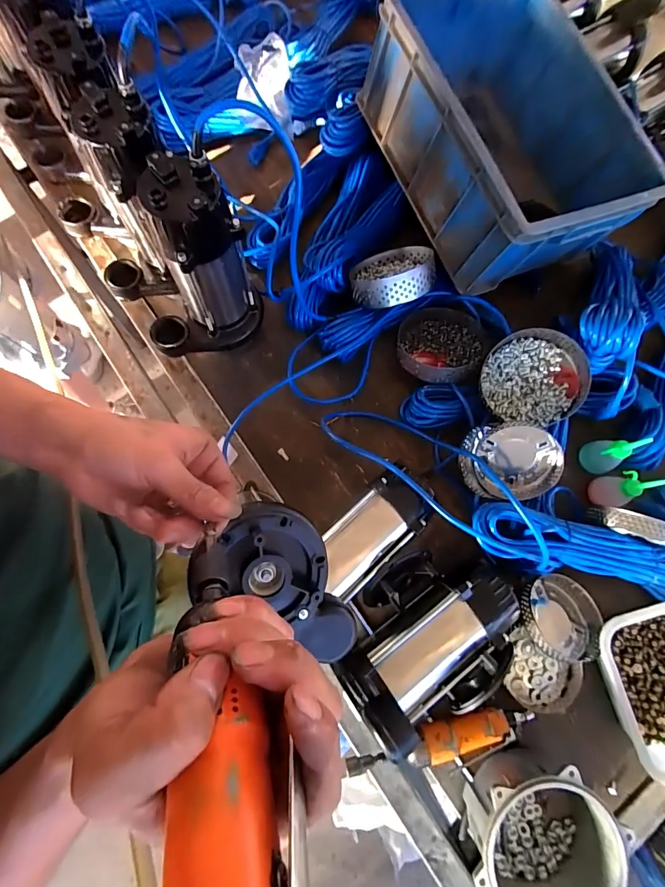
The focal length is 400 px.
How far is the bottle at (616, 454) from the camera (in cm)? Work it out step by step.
Edges: (581, 447), (650, 443)
Real size ≈ 10.2 cm
Size in pixels = √((650 - 581)² + (447 - 443)²) = 69 px
Depth = focal length × real size / size in pixels = 400 × 10.2 / 69 = 59.1 cm
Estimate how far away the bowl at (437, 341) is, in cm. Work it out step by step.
Edges: (396, 346), (488, 346)
Real size ≈ 14.5 cm
Size in pixels = 488 - 396 = 92 px
Depth = focal length × real size / size in pixels = 400 × 14.5 / 92 = 63.0 cm
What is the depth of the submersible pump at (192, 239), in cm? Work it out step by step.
Edges: (201, 149), (221, 351)
Real size ≈ 26.5 cm
Size in pixels = √((221 - 201)² + (351 - 149)²) = 203 px
Depth = focal length × real size / size in pixels = 400 × 26.5 / 203 = 52.2 cm
